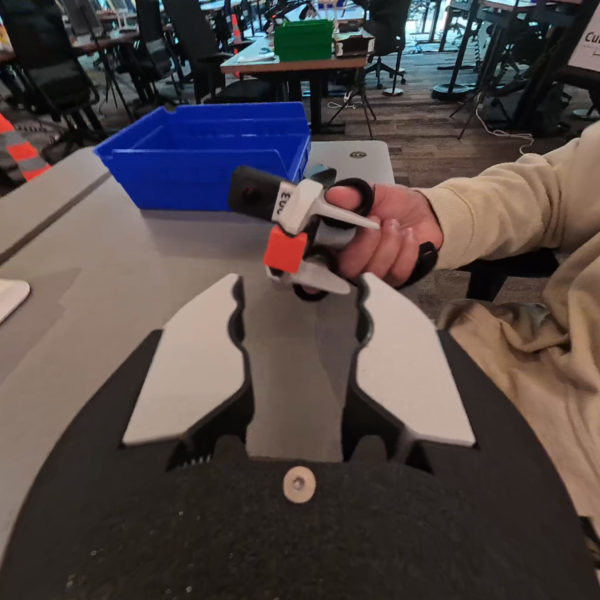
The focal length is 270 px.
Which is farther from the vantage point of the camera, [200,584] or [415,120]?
[415,120]

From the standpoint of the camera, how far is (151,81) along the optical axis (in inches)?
113.49

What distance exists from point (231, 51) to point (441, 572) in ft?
18.511

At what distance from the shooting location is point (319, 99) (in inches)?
91.00

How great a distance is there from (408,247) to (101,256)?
1.368 ft

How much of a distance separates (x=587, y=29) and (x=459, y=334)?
22.13 inches

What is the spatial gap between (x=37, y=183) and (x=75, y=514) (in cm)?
78.7

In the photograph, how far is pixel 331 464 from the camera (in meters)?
0.052

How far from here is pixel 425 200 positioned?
0.858 feet

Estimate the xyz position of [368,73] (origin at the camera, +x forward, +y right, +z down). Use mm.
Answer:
(3740, 962, -3194)

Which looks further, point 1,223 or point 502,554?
point 1,223

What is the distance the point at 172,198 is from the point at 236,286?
410 mm

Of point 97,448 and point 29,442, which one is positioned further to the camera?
point 29,442

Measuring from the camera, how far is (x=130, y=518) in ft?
0.151

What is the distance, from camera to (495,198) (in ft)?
0.964

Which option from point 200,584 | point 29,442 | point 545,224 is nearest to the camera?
point 200,584

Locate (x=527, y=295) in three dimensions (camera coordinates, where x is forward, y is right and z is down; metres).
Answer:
(1.186, 1.008, -0.023)

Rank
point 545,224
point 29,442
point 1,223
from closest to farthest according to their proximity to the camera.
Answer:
point 29,442, point 545,224, point 1,223

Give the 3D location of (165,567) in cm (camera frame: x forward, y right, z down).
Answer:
(4.1, -2.0, 3.9)

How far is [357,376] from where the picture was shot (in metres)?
0.075

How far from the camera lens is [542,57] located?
2.049m

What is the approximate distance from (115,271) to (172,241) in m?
0.086

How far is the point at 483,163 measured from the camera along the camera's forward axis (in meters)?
1.983
